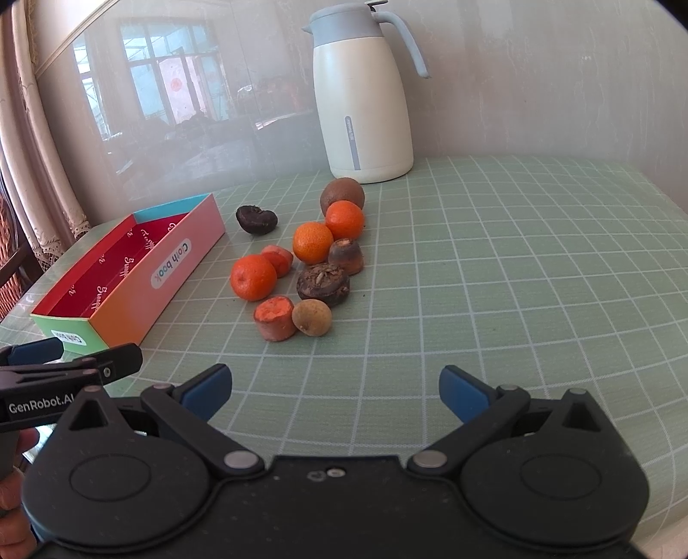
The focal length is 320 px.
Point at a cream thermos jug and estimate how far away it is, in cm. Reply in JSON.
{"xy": [359, 90], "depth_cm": 34.7}
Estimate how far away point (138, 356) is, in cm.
17.0
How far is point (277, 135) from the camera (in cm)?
52.1
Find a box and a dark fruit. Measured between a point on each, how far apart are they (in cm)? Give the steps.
Box: at (111, 297), depth ≈ 22.2 cm
Dark fruit: at (254, 220), depth ≈ 35.3 cm
Offset in the image plane ≈ 12.9 cm
Depth offset = 35.3 − 22.2 = 13.1 cm
Straight-line distance = √(offset in the image plane² + depth offset²) = √(12.9² + 13.1²) = 18.4 cm
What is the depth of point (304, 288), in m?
0.237
